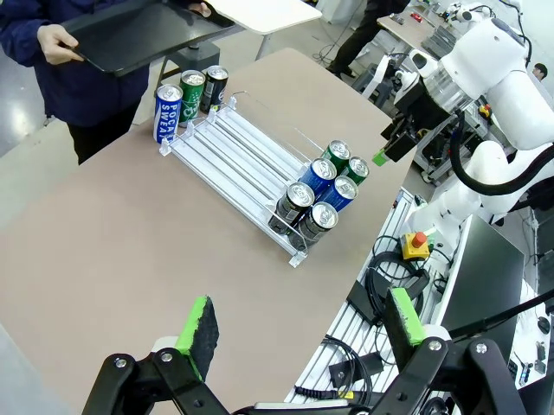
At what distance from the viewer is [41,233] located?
465mm

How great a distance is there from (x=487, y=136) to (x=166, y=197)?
2123mm

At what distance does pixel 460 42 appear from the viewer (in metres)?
0.360

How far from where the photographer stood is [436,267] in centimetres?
95.3

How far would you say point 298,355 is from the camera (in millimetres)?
533

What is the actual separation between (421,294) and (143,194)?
803mm

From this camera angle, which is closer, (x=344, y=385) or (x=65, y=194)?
(x=65, y=194)

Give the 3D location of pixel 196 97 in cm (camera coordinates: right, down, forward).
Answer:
(-17.2, -24.4, 62.6)

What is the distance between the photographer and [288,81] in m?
0.929

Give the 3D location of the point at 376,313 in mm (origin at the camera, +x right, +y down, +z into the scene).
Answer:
(269, 276, 789)

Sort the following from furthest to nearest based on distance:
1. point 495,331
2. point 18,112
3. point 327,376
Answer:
1. point 18,112
2. point 495,331
3. point 327,376

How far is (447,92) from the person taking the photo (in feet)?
1.331

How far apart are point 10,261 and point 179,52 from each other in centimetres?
144.1

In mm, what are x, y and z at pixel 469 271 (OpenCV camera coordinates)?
(658, 206, 915)

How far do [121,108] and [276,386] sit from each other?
2.722 feet

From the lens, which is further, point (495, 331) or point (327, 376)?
point (495, 331)

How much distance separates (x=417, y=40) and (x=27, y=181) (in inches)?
100.65

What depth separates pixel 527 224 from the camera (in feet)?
9.449

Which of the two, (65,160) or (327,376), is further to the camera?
(65,160)

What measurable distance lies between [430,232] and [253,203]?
61.9 cm

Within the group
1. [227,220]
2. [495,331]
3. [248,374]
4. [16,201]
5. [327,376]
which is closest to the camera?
[248,374]

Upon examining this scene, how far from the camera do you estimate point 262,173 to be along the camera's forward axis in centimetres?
69.9

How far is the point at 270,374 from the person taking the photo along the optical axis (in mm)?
500
